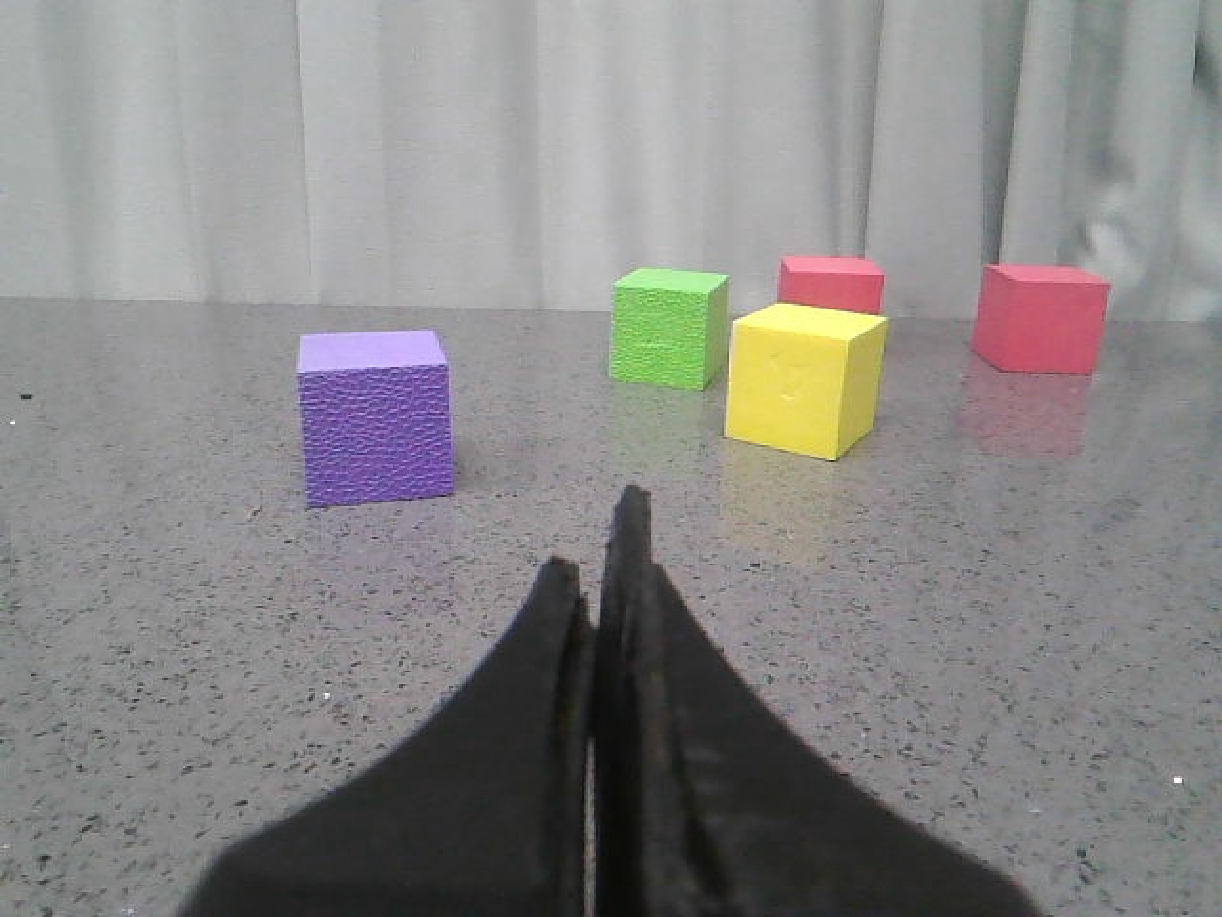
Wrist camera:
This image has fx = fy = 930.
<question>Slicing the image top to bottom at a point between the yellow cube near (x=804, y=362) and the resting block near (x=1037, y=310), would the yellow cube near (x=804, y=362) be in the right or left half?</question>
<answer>Left</answer>
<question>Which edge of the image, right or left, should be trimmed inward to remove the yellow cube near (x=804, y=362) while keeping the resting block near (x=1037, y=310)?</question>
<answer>Left</answer>
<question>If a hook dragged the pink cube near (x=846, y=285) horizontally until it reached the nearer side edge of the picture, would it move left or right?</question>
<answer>Right</answer>
